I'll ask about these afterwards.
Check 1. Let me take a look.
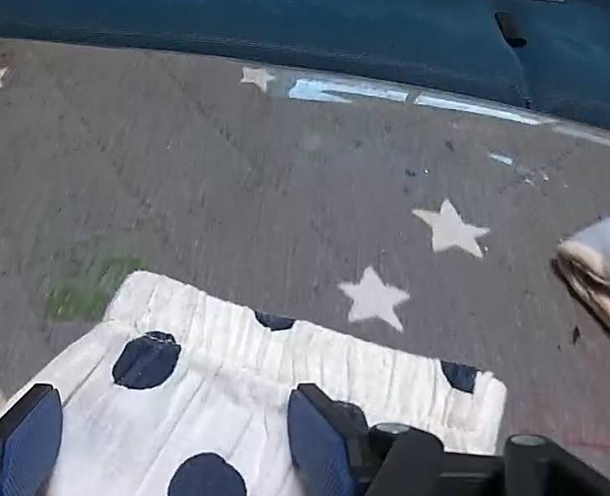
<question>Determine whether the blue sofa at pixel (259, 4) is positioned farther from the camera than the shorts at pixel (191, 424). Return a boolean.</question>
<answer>true</answer>
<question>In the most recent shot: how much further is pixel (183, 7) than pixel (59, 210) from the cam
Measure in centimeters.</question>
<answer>89.5 cm</answer>
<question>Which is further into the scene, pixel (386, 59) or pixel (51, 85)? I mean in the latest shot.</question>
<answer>pixel (386, 59)</answer>
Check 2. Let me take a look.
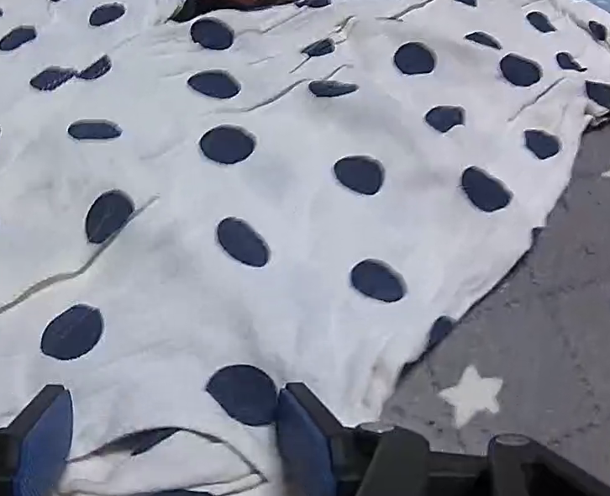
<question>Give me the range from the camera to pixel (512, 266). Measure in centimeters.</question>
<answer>22.9 cm</answer>
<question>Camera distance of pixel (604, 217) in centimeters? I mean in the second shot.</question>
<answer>25.8 cm</answer>
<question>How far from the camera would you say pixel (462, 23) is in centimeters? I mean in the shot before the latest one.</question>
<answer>124.0 cm</answer>
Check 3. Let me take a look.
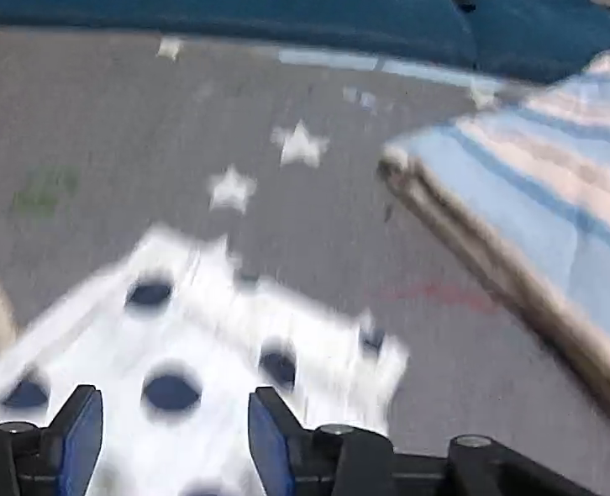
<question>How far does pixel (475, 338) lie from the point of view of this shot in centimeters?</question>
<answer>25.7 cm</answer>
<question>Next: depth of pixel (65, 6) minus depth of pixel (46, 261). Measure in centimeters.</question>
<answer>86.6 cm</answer>
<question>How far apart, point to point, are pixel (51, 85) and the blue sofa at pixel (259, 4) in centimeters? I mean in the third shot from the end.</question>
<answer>96.1 cm</answer>
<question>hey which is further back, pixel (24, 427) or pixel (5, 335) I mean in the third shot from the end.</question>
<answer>pixel (5, 335)</answer>
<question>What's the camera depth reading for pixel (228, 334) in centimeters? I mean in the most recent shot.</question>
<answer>23.6 cm</answer>
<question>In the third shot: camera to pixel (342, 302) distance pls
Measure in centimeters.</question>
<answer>26.4 cm</answer>
